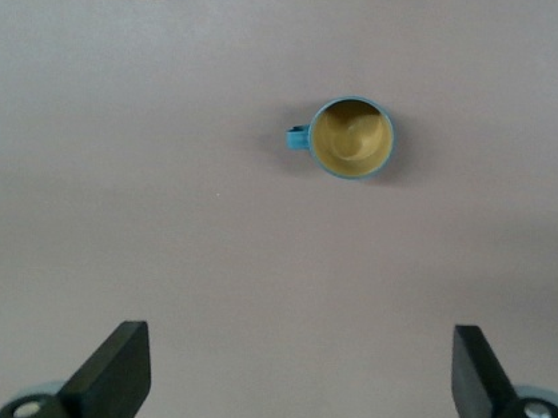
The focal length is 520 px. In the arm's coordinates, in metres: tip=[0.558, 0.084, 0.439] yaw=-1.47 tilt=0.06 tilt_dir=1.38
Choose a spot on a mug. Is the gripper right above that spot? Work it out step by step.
Mug: pixel (347, 138)
Spot straight below the gripper: (349, 161)
Offset right in the image ≈ -0.001 m
Offset up in the image ≈ 0.026 m
Image right, in the arm's axes = (cos(yaw), sin(yaw)) = (cos(-1.47), sin(-1.47)) = (0.101, -0.995)
Image up, in the arm's axes = (-sin(yaw), cos(yaw)) = (0.995, 0.101)
Move = offset right × image right + offset up × image up = -0.001 × (0.101, -0.995) + 0.026 × (0.995, 0.101) = (0.026, 0.004) m
New position = tip + move = (0.558, 0.084) + (0.026, 0.004) = (0.584, 0.088) m
Distance to move = √(0.026² + 0.004²) = 0.026 m
Lined up (within 0.02 m)? 0.026 ≥ 0.02, so no
